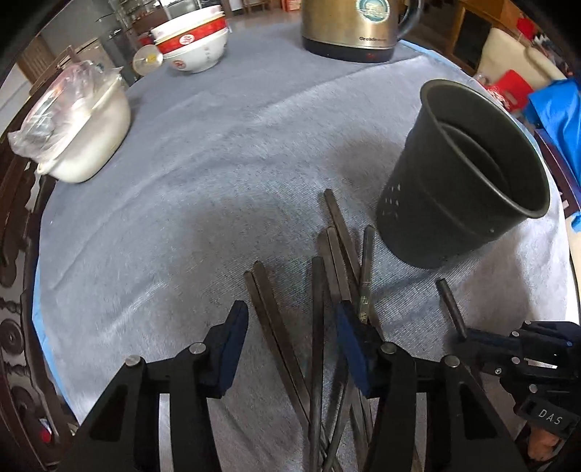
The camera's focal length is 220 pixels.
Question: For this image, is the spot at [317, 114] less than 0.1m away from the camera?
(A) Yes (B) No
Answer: B

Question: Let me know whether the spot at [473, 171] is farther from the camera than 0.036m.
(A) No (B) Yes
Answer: B

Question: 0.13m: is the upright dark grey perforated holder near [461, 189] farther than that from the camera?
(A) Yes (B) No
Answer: B

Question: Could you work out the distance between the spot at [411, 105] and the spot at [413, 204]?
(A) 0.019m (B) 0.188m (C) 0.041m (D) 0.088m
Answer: B

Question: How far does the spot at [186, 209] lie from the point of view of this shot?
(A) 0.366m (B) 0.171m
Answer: B

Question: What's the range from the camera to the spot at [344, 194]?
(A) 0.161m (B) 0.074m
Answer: A

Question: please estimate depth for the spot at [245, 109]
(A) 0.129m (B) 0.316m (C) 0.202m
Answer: C

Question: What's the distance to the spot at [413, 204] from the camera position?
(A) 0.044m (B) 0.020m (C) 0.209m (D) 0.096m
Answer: D

